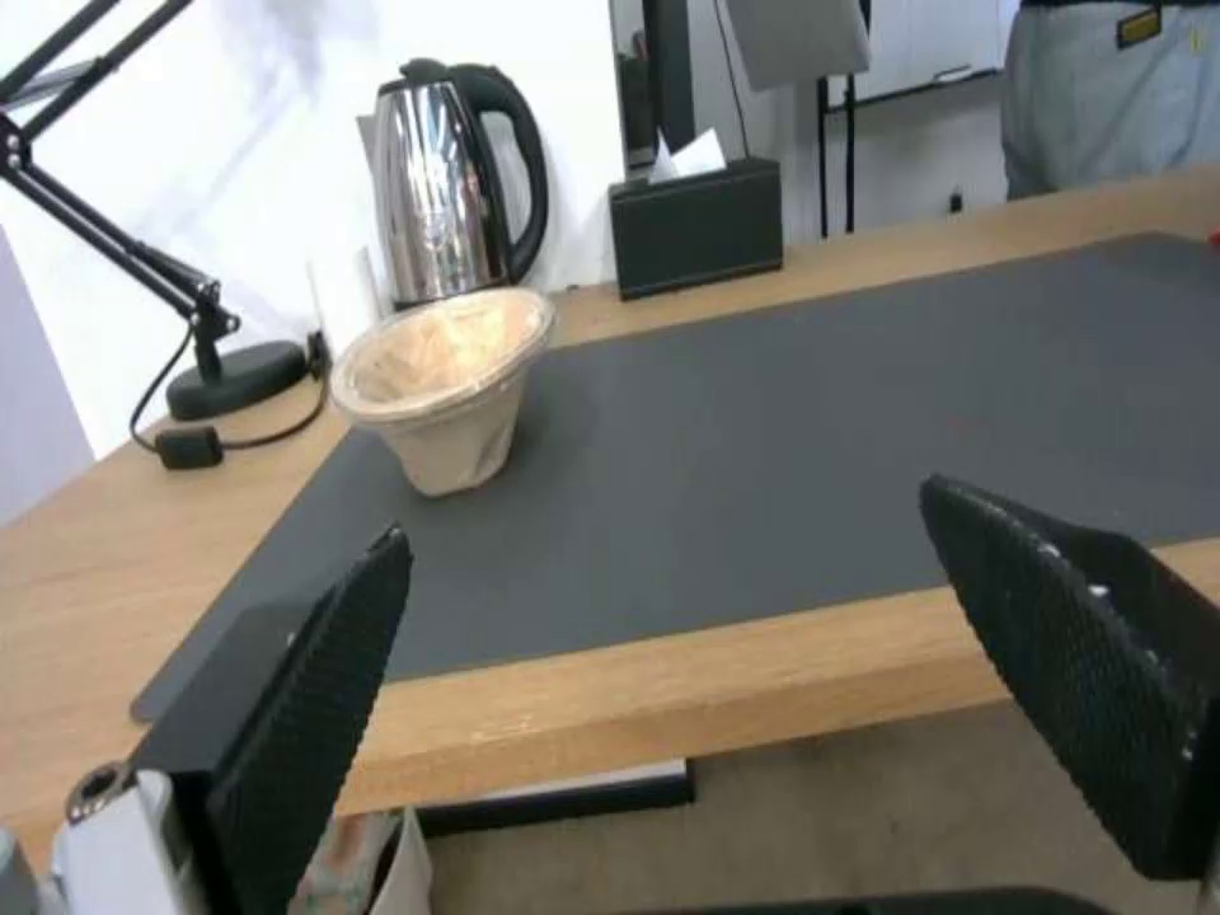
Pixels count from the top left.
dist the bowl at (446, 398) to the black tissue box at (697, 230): 465 millimetres
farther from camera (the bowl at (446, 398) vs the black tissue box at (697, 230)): the black tissue box
